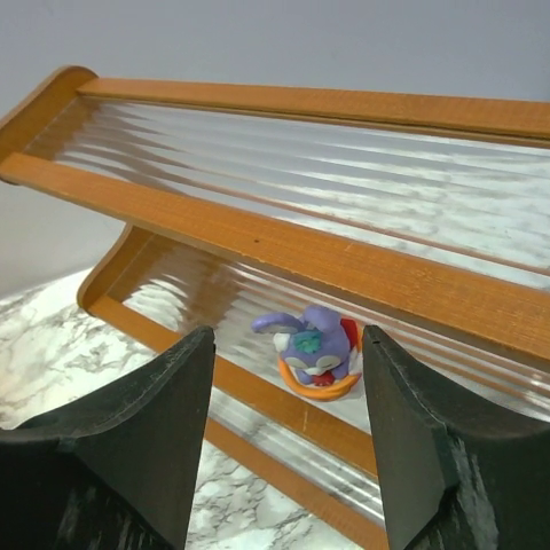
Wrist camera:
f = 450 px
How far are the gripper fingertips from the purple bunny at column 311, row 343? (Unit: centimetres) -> 8
